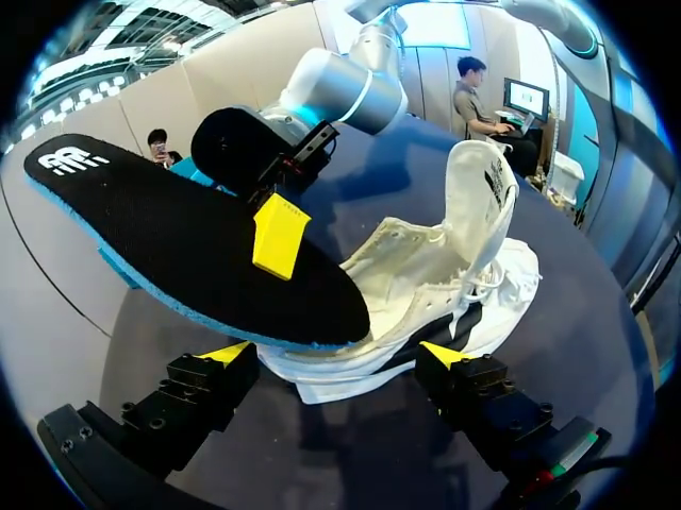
Between the point at (320, 86) and the point at (485, 307), the lens is nearest to the point at (485, 307).
Depth comparison of the insole at (192, 244) and the point at (379, 441): the farther is the point at (379, 441).
Depth comparison of the point at (244, 220) and the point at (341, 230): the farther is the point at (341, 230).
Measured from the camera, the point at (343, 83) is 0.214 m away.
The distance separating the insole at (192, 244) and the point at (379, 441) is roughly 0.199 m.
Going straight from the point at (343, 83) to the point at (320, 86) covers 0.028 m.
